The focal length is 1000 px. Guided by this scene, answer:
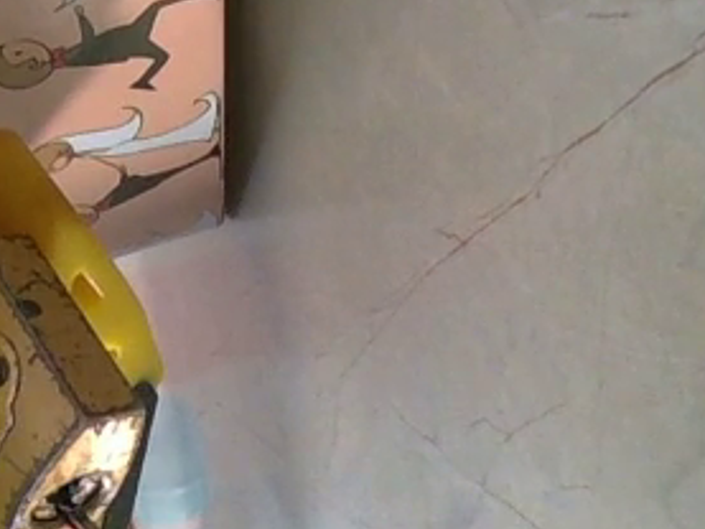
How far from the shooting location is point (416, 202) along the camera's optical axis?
163 millimetres

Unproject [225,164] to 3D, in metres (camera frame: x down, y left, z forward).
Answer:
(-0.024, 0.031, 0.242)

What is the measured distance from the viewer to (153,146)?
198 millimetres

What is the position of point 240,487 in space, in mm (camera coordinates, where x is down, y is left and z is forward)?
(67, 34, 296)

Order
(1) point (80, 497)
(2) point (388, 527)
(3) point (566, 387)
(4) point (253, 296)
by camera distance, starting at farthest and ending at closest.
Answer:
(4) point (253, 296) > (2) point (388, 527) > (3) point (566, 387) > (1) point (80, 497)

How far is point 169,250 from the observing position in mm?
309

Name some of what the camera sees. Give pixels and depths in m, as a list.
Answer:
- padlock (26, 431): 0.094 m

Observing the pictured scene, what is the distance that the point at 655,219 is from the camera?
0.116m

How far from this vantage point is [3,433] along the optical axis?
9.6cm

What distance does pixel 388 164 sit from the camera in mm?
168

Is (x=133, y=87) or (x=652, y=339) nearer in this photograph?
(x=652, y=339)

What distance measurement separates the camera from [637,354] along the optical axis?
12.3cm

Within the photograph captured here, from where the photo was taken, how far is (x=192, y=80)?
0.185 meters

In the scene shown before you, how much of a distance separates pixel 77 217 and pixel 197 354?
0.661 feet

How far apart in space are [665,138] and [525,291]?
0.112ft

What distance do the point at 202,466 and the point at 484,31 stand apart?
232mm

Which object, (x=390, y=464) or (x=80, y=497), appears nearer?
(x=80, y=497)

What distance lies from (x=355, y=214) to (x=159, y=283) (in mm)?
161
